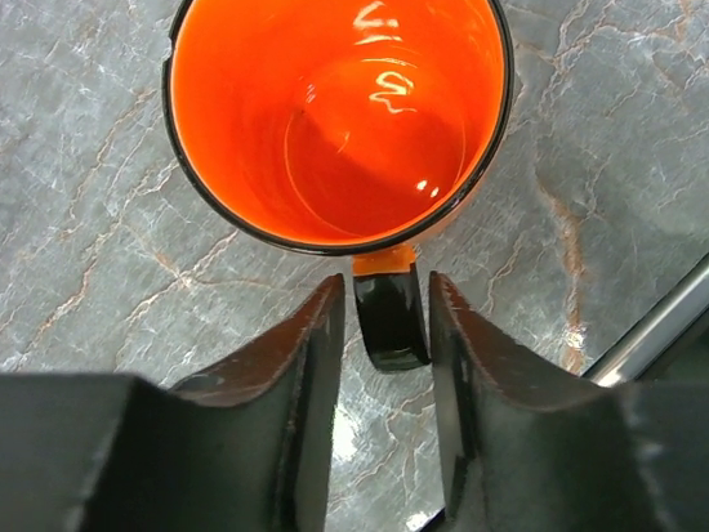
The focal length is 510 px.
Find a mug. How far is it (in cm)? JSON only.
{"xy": [339, 65], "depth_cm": 17.3}
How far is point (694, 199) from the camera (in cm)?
19.3
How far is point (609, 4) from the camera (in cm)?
20.3
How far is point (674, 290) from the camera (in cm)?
19.1
